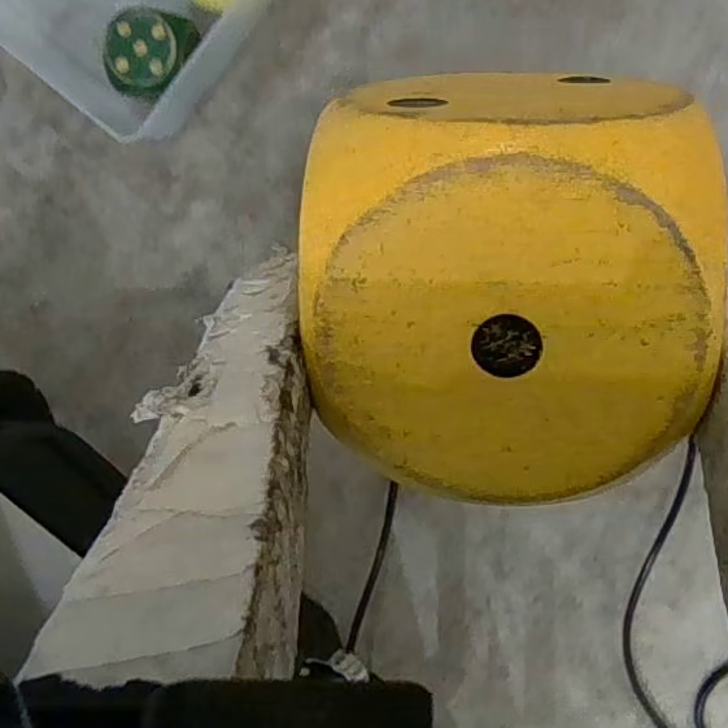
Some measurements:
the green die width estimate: 5 cm.
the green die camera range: 52 cm.
